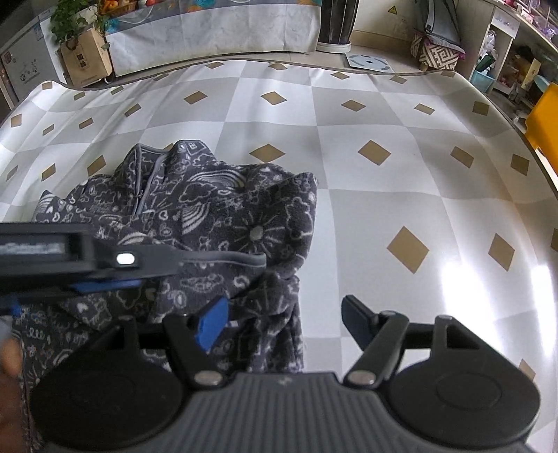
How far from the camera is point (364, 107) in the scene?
1.574 ft

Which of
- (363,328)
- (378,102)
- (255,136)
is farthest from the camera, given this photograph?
(378,102)

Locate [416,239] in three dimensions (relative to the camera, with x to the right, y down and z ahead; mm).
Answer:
(157, -2, 280)

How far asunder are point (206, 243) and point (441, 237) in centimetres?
27.8

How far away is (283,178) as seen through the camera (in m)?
0.308

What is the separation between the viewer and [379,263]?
0.864 ft

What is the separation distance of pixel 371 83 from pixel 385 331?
690 millimetres

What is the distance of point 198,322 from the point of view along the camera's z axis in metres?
0.090

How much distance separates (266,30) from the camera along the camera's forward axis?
1.044m

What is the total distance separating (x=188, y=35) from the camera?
1015 millimetres

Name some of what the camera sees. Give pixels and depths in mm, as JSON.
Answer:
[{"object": "checkered mat", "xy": [349, 156], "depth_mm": 377}, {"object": "dark grey fleece jacket", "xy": [223, 222], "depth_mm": 268}]

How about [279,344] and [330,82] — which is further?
[330,82]

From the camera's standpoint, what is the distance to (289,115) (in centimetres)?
45.7

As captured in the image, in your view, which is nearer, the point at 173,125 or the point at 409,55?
the point at 173,125

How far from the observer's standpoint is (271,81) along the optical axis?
52.2cm

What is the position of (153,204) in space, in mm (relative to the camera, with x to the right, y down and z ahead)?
(-162, -46, 293)

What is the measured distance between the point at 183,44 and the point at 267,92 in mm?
1086

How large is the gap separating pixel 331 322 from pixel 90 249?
0.202 metres
